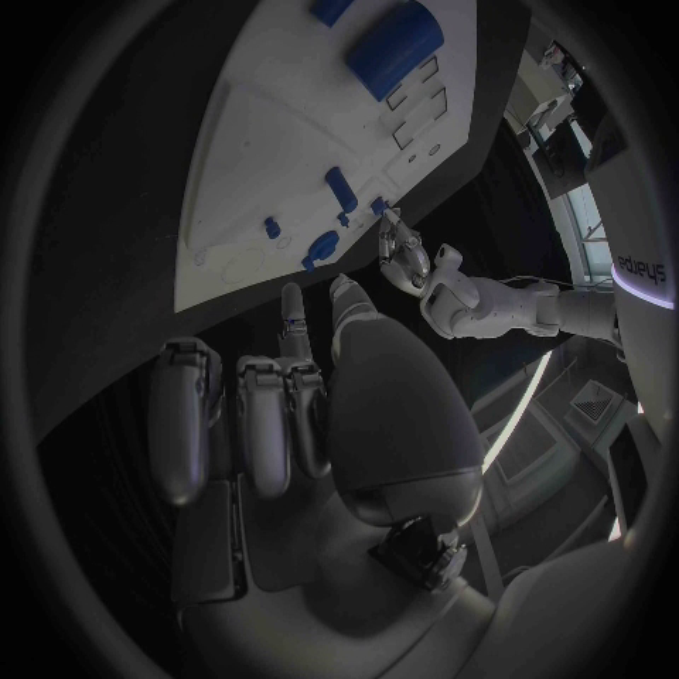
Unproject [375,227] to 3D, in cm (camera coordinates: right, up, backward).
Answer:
(10.1, 22.6, -43.9)

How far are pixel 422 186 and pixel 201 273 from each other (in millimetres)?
451

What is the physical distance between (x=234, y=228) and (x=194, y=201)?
46 mm

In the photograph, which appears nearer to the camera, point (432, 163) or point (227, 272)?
point (227, 272)

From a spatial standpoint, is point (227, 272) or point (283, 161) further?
point (227, 272)

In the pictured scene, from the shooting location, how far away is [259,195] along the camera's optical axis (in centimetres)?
13.1

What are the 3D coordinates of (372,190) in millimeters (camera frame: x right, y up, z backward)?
(57, 181, -251)

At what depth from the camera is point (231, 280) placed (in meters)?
0.23

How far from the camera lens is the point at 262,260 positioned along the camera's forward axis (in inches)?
9.77

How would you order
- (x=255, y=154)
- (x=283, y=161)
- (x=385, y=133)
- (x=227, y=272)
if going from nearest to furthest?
(x=255, y=154), (x=283, y=161), (x=385, y=133), (x=227, y=272)

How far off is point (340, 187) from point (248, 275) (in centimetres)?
16.9

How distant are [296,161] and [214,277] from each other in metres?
0.15

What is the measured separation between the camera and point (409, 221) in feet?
1.88

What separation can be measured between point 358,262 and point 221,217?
0.60 m

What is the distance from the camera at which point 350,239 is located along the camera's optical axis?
0.41m

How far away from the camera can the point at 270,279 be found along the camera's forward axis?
1.083ft

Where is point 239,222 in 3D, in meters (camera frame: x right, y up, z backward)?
(-0.083, 0.081, -0.141)

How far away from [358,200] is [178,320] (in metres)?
0.30

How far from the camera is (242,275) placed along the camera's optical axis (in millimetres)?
243

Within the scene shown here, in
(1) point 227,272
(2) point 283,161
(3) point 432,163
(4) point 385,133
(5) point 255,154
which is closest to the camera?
(5) point 255,154

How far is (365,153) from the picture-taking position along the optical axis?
0.570 ft

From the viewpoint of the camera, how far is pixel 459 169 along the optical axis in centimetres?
36.1

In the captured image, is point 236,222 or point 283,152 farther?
point 236,222
